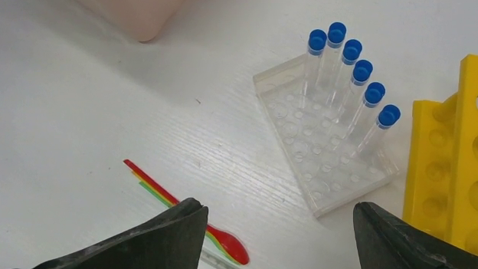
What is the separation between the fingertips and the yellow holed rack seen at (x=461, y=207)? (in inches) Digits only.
5.0
